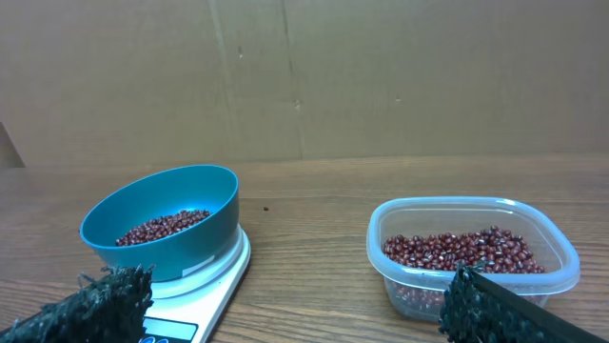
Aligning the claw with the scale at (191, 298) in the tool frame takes 11.2 cm left and 17.5 cm down.
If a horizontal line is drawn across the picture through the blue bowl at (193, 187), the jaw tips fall below it.
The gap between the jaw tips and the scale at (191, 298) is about 25.8 cm.
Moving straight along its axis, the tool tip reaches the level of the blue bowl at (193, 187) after 29.8 cm.
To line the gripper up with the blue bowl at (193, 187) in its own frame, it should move 14.9 cm left and 12.4 cm down.
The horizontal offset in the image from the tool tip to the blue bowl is 14.9 cm left.
